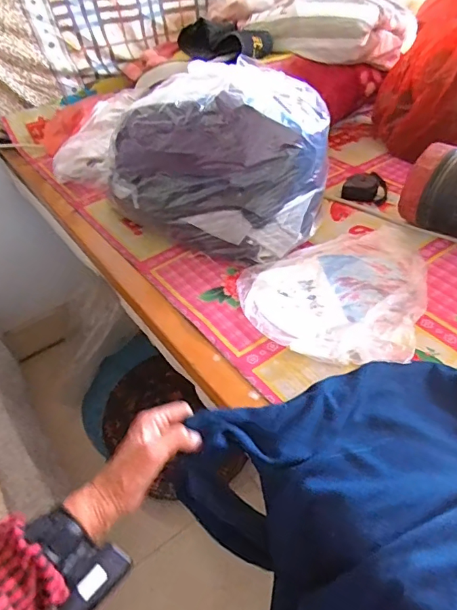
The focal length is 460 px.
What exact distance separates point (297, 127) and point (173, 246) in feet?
0.903

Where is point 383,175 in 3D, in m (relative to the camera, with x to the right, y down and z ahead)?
(0.306, -0.254, 0.901)

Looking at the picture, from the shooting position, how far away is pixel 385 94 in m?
0.950

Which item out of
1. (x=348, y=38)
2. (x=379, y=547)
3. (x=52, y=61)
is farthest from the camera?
(x=52, y=61)

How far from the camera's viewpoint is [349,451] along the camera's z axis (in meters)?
0.469

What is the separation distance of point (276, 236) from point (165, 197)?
0.583 ft

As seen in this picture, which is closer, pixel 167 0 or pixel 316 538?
pixel 316 538

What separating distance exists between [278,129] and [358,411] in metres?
0.397

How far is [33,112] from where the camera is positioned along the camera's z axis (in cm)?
114.8

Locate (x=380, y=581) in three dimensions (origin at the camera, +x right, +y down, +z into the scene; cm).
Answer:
(13.2, 24.0, 39.7)

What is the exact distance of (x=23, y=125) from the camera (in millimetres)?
1152

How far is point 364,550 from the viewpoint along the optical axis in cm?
41.4

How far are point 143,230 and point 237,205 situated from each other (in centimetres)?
19.6

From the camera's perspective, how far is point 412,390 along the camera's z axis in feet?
1.707

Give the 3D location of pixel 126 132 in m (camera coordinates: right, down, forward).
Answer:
(-0.149, -0.252, 0.669)

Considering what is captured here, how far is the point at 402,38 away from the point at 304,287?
72.6 centimetres

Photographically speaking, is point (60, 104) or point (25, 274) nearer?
point (60, 104)

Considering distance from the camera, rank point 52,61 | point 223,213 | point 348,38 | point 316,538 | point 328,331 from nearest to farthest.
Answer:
1. point 316,538
2. point 328,331
3. point 223,213
4. point 348,38
5. point 52,61

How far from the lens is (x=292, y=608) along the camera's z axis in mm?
497

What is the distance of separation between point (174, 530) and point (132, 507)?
0.673m

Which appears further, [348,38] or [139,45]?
[139,45]

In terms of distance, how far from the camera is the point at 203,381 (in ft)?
1.865

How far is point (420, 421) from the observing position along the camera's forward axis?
0.496 meters
